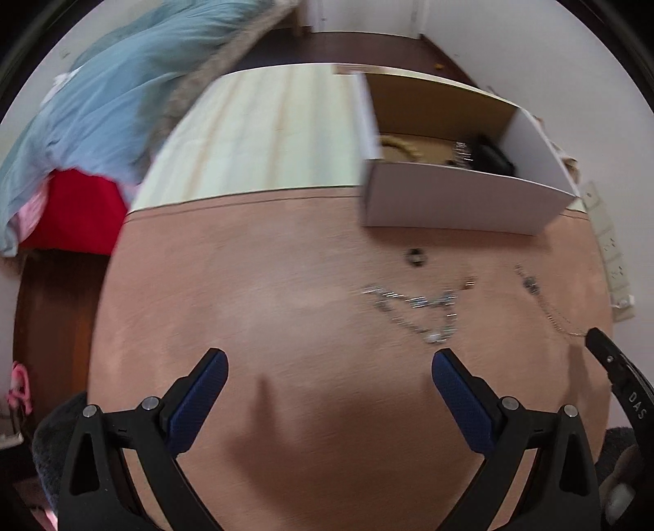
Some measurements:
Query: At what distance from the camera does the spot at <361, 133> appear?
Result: 12.9 centimeters
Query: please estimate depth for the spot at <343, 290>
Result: 16.8 centimeters
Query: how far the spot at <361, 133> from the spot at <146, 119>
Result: 31.8 centimeters
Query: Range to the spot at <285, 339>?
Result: 15.8 centimeters
